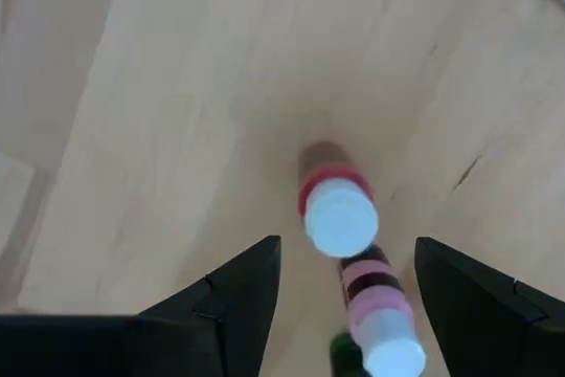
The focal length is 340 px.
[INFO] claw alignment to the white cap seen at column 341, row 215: 0.1 cm left; 0.4 cm up.
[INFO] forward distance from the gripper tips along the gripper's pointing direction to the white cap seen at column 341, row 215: 1.9 cm.
